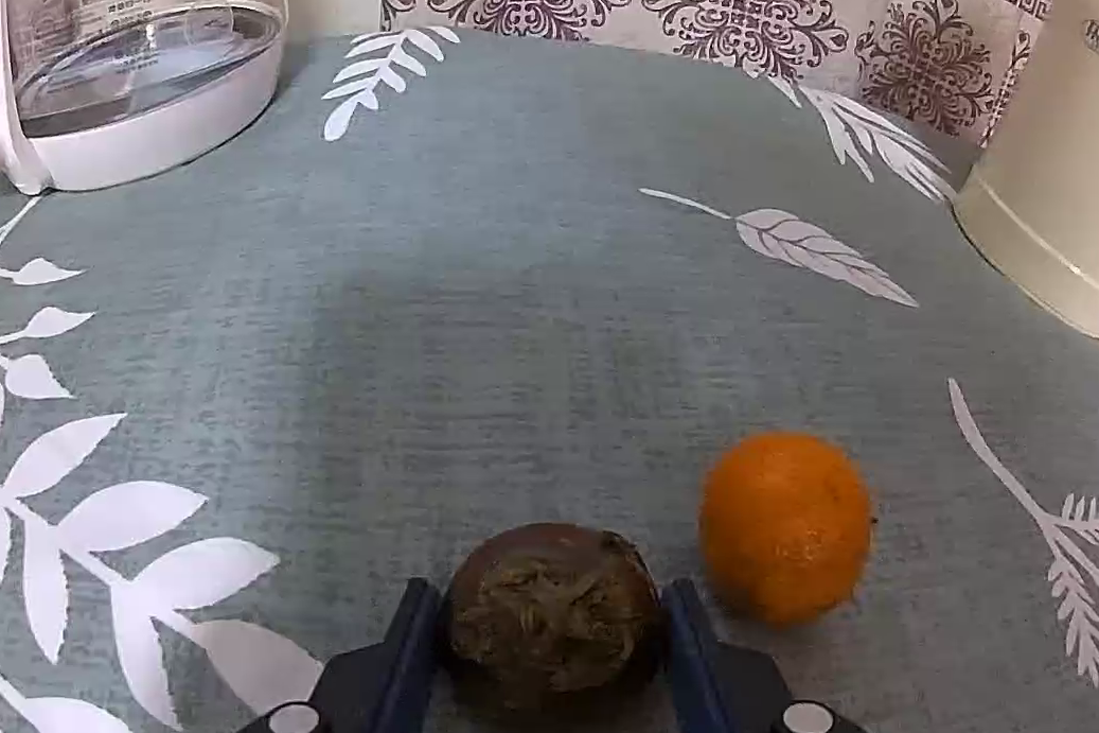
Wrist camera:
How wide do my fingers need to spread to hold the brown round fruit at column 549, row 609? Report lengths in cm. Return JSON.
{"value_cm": 3.8}
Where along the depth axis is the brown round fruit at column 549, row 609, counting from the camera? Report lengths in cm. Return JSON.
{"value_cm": 10.8}
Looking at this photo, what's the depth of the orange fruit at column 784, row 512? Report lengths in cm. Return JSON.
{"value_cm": 11.5}
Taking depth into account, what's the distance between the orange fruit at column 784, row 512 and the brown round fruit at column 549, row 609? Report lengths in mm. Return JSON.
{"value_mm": 47}
